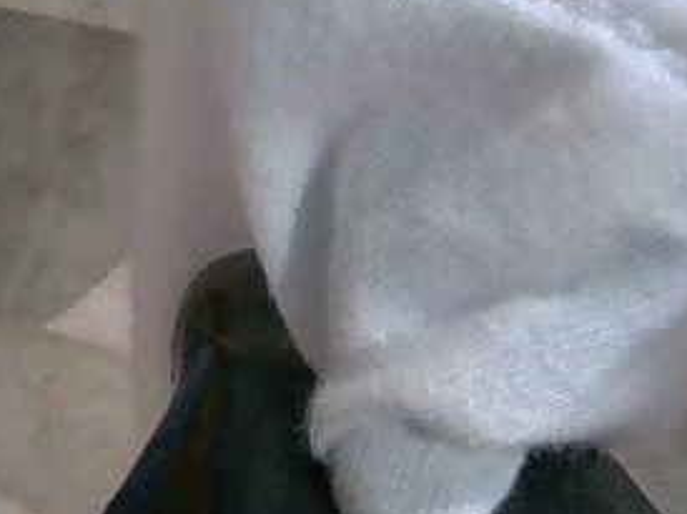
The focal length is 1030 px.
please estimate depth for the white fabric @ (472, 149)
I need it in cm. Approximately 6 centimeters.
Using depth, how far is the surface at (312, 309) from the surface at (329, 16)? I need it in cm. They're about 2 centimeters apart.
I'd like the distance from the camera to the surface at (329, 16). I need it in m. Looks like 0.06 meters.
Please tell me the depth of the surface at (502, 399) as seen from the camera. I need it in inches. Approximately 2 inches.
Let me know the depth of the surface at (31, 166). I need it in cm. Roughly 93 centimeters.
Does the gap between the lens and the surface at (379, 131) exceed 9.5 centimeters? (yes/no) No.
